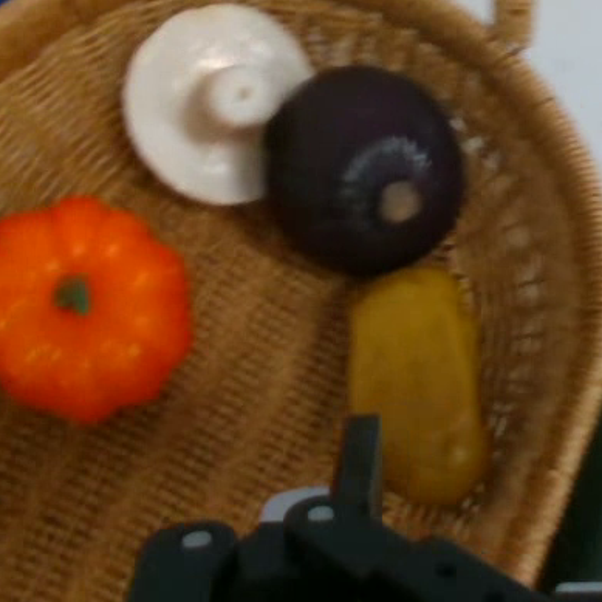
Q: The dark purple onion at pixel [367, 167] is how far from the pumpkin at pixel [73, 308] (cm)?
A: ~11.4 cm
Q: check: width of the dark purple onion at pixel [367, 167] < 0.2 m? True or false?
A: true
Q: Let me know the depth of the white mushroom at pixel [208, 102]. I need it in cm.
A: ~35.1 cm
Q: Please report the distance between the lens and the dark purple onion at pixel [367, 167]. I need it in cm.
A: ~33.9 cm
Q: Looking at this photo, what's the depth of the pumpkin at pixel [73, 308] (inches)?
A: ~12.9 in
